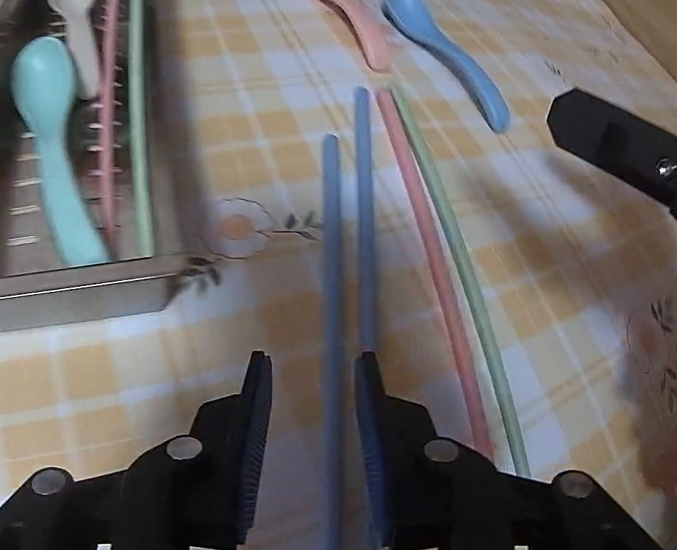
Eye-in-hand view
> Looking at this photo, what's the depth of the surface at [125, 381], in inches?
The surface at [125, 381] sits 5.5 inches from the camera.
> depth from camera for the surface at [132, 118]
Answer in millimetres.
From the viewpoint of this photo, the surface at [132, 118] is 187 millimetres away.
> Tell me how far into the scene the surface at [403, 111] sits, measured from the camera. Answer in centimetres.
The camera is separated from the surface at [403, 111] by 23.8 centimetres.
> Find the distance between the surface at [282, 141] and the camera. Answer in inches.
In this image, the depth of the surface at [282, 141] is roughly 8.3 inches.
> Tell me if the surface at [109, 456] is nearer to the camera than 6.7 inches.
Yep
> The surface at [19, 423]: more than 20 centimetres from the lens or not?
Nope
